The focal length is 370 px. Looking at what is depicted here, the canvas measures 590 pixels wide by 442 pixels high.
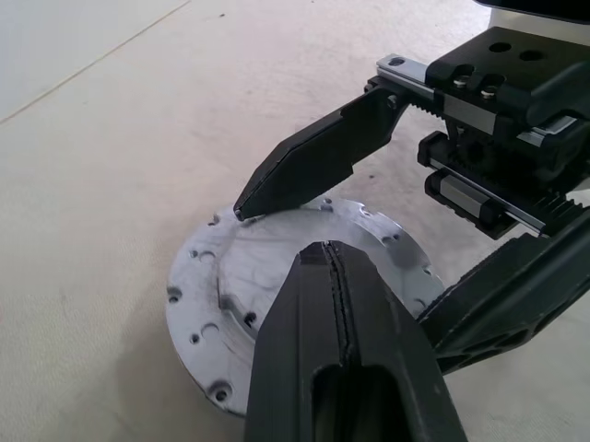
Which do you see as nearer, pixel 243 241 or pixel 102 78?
pixel 243 241

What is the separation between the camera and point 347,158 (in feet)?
0.430

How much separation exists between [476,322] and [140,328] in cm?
10.0

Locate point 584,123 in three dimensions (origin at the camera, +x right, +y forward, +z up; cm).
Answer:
(6.9, 8.5, 2.4)

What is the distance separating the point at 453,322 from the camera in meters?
0.073

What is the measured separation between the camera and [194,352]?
100 mm

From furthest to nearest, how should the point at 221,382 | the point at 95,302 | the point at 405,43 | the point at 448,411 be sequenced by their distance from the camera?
the point at 405,43 → the point at 95,302 → the point at 221,382 → the point at 448,411

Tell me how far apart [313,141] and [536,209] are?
0.068 metres

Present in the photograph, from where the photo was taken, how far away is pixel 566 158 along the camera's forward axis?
9.1cm

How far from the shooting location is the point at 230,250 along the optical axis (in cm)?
12.5

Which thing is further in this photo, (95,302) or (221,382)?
(95,302)

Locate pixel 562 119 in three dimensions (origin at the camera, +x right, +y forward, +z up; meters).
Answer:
(0.066, 0.088, 0.025)

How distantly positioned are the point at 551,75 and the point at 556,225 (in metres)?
0.036

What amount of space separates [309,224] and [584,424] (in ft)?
0.342

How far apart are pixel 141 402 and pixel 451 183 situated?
116 mm

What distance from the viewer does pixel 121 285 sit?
0.129 meters

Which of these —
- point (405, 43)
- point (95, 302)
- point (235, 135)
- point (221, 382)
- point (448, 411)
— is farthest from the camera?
point (405, 43)

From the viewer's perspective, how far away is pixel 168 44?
0.785ft

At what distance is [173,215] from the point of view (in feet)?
0.493

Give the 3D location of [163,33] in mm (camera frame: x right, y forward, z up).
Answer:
(-91, 249, 131)

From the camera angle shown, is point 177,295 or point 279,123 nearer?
point 177,295

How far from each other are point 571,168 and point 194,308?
112mm

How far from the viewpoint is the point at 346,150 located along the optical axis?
13.0 centimetres
